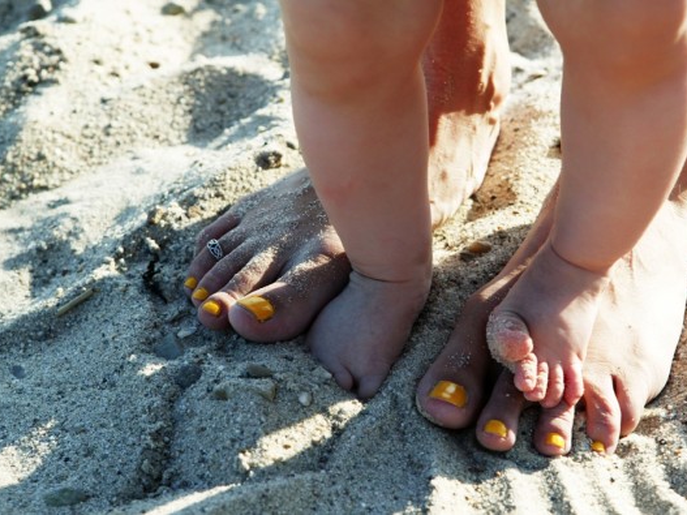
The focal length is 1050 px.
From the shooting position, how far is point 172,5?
3.27m

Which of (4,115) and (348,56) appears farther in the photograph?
(4,115)

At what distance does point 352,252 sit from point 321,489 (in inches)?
19.5

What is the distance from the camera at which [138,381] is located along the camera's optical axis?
6.09 ft

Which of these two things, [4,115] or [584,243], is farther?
[4,115]

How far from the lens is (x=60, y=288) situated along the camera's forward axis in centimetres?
221

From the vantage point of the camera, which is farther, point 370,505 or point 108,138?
point 108,138

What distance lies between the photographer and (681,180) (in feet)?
7.22

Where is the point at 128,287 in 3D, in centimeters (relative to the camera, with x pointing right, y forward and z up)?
(-44, 215, -6)

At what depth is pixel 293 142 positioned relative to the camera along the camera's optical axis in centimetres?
258

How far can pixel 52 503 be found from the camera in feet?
5.31

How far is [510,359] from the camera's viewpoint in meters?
1.76

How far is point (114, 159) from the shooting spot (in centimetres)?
270

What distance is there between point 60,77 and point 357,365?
1448mm

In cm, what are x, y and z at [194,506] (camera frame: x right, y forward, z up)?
(-22, 155, -37)

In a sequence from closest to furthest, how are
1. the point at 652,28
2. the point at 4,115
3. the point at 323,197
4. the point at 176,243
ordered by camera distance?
the point at 652,28
the point at 323,197
the point at 176,243
the point at 4,115

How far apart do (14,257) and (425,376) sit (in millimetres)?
1040

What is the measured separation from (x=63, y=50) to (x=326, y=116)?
1.43 m

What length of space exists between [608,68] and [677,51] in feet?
0.32

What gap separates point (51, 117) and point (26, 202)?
29 centimetres

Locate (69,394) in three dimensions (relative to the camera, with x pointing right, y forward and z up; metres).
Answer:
(-0.49, 1.88, -0.24)

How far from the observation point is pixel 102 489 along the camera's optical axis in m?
1.65

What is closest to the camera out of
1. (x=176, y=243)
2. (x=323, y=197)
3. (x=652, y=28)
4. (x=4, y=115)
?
(x=652, y=28)
